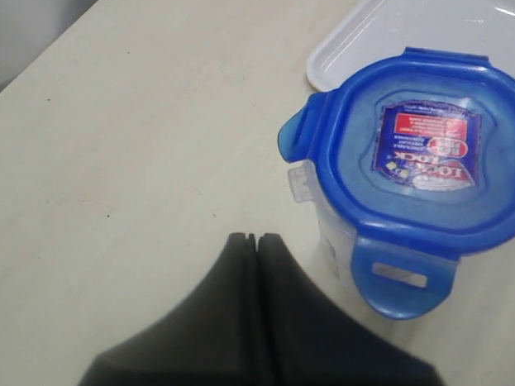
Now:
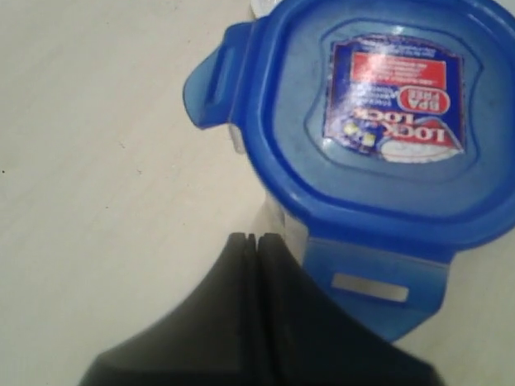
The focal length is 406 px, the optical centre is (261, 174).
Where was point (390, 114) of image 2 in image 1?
[421, 156]
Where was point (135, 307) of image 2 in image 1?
hidden
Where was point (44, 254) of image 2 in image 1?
[145, 275]
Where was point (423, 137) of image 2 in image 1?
[445, 173]
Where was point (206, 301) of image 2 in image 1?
on the gripper
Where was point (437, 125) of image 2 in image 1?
[456, 165]
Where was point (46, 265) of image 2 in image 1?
[147, 285]
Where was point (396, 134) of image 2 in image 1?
[424, 170]
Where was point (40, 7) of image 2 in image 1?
[141, 76]
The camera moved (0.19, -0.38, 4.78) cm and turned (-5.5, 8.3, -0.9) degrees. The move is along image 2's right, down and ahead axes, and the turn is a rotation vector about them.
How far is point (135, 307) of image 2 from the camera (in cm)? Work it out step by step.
Match in image 1: hidden, so can't triangulate
Depth by eye ≈ 26.0 cm
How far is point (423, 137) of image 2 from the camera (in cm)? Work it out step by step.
Match in image 1: (445, 173)
Lens distortion: small
Without the rotation = (445, 173) rotated by (5.5, -8.3, 0.9) degrees = (379, 137)
Disparity in x = 379 - 423 = -44 px
Pixels from centre = 379 - 261 = 118 px
Depth = (focal length * move right - pixels from centre * move ahead) / disparity = (406 * 0.19 - 118 * 4.78) / (-44) = (77.14 - 564.04) / (-44) = -486.9 / (-44) = 11.1 cm
